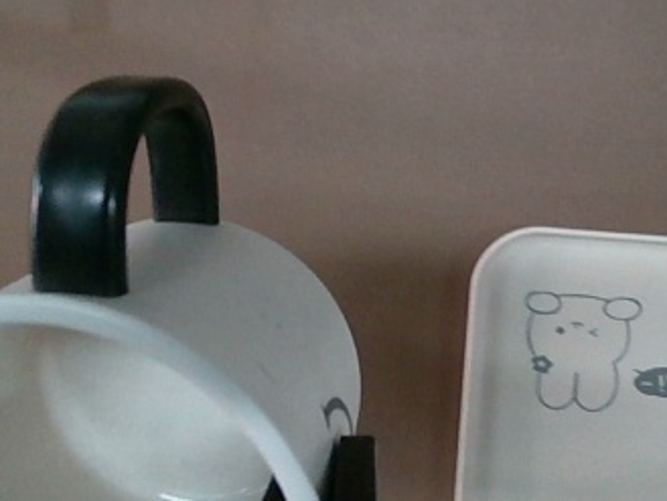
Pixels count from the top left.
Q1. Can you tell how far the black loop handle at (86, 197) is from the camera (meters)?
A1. ~0.121 m.

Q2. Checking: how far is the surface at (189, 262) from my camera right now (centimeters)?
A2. ~15.0 cm.

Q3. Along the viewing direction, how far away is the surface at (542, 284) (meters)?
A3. ~0.406 m.

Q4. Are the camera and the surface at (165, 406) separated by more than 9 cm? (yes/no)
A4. Yes.

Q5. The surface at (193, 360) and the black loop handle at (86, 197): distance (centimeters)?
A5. ~3.0 cm.

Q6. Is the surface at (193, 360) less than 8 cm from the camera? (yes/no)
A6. No.

